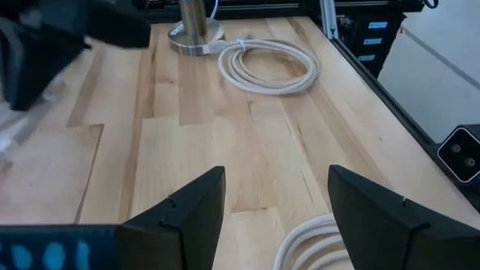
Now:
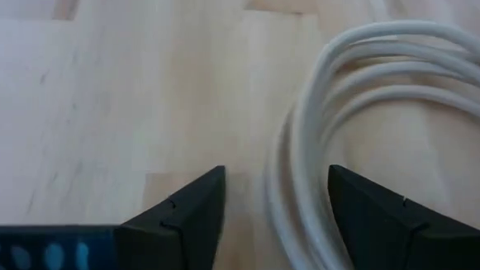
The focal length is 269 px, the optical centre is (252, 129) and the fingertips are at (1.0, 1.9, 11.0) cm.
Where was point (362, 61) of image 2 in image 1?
[308, 240]
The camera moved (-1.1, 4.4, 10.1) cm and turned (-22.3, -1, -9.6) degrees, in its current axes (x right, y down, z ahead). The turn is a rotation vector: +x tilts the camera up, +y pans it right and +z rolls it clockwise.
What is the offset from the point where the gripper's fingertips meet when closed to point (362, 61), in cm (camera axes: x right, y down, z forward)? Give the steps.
Same point in image 1: (308, 240)
Lens distortion: small
Without the rotation = (308, 240) rotated by (22.3, 1, 9.6) degrees = (299, 138)
Disparity in y = 138 − 61 = 77 px
Pixels from centre = 138 − 129 = 9 px
Depth = (focal length × move down − pixels from centre × move ahead) / disparity = (269 × 4.4 − 9 × 10.1) / 77 = (1183.6 − 90.9) / 77 = 1092.7 / 77 = 14.2 cm
Right of the camera = (x − centre x) × depth / focal length = (362 − 252) × 14.2 / 269 = 5.8 cm
Down from the camera = (y − centre y) × depth / focal length = (61 − 129) × 14.2 / 269 = -3.6 cm
From the fingertips = (right, down, depth) − fingertips = (5.8, -3.6, 14.2) − (1.0, 1.9, 11.0) = (4.8, -5.5, 3.2) cm
Between the fingers? no
